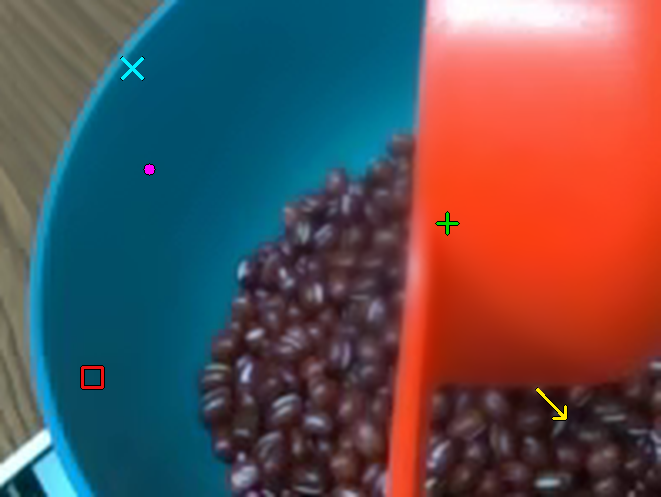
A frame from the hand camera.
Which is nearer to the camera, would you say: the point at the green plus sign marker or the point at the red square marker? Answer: the point at the green plus sign marker
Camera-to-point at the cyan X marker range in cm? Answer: about 21.7 centimetres
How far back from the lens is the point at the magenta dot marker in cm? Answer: about 22.2 centimetres
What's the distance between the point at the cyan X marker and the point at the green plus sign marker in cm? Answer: about 13.0 centimetres
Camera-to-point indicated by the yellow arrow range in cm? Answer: about 20.3 centimetres
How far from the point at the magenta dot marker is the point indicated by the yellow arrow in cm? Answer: about 9.5 centimetres
